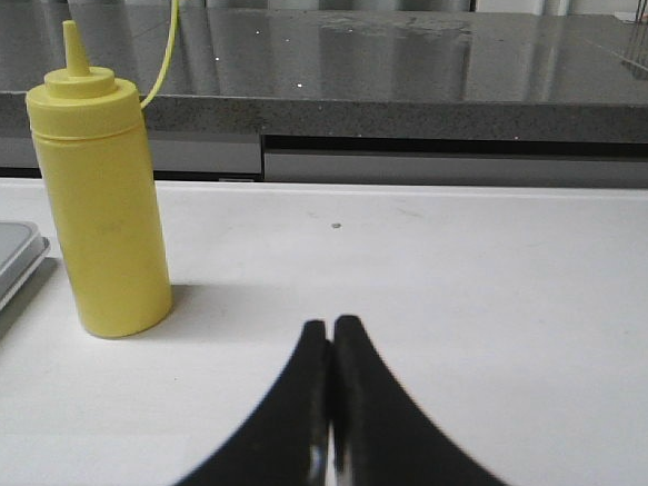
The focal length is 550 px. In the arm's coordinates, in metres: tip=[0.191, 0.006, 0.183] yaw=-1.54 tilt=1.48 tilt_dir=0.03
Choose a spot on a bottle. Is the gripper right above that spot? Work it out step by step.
Bottle: at (88, 131)
Going straight down, the gripper lands: below the image
Gap right in the image ~ -0.141 m
Gap up in the image ~ 0.204 m
Image right, in the arm's axes = (cos(yaw), sin(yaw)) = (cos(-1.54), sin(-1.54)) = (0.031, -1.000)
Image up, in the arm's axes = (-sin(yaw), cos(yaw)) = (1.000, 0.031)
Move = gap right * image right + gap up * image up = -0.141 * (0.031, -1.000) + 0.204 * (1.000, 0.031) = (0.200, 0.147) m
Target = tip + move = (0.191, 0.006) + (0.200, 0.147) = (0.391, 0.153) m
Length of the move = sqrt(0.200**2 + 0.147**2) = 0.248 m
Lined up (within 0.02 m)? 0.248 >= 0.02, so no
